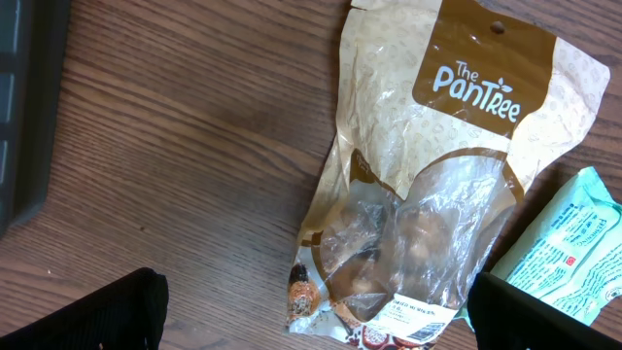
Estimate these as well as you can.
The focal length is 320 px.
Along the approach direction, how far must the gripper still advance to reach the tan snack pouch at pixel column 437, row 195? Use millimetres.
~81 mm
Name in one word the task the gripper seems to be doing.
picking
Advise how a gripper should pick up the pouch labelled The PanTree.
grip gently, without crushing the contents
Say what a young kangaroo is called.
a joey
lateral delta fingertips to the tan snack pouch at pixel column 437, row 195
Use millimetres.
right 70 mm
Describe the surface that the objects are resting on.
a brown wood-grain surface
